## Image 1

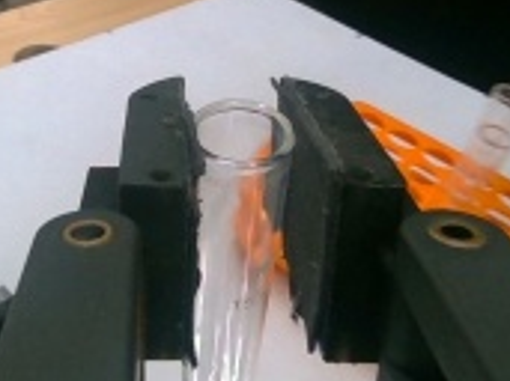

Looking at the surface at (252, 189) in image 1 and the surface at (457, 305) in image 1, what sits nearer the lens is the surface at (457, 305) in image 1.
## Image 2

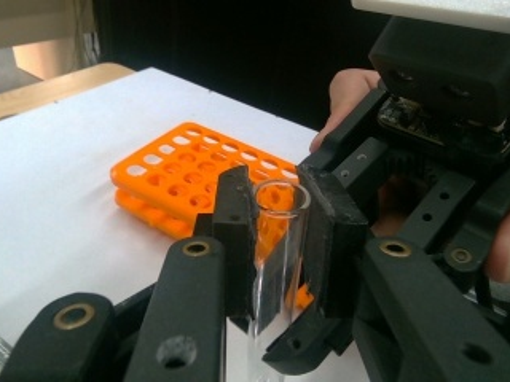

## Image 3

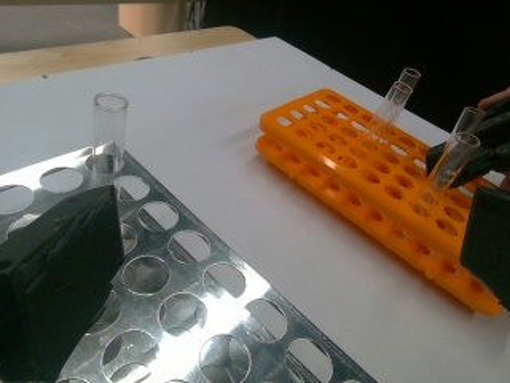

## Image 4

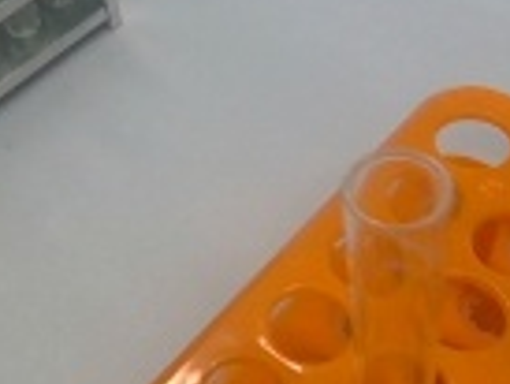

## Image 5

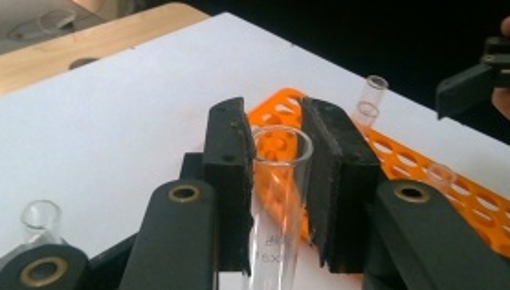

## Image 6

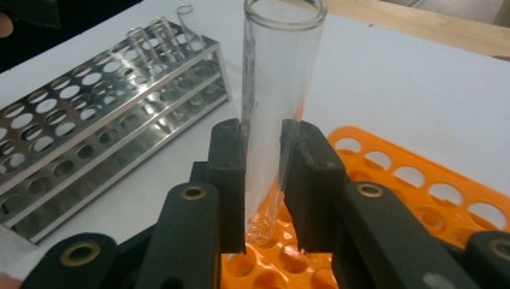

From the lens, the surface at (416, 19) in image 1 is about 119.7 centimetres away.
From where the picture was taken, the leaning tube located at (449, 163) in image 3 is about 23.4 centimetres away.
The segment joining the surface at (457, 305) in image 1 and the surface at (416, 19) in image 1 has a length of 120.7 centimetres.
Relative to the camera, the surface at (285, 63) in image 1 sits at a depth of 52.7 centimetres.
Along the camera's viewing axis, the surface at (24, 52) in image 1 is 49.3 centimetres out.
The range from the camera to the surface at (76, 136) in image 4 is 28.8 centimetres.
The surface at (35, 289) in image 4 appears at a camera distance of 24.8 centimetres.
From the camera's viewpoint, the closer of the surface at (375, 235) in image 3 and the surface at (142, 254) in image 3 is the surface at (142, 254) in image 3.
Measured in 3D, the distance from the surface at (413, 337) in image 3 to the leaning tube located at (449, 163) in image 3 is 12.2 centimetres.
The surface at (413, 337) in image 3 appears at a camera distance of 23.6 centimetres.
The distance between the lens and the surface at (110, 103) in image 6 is 25.8 centimetres.
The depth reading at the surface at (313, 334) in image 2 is 9.4 centimetres.
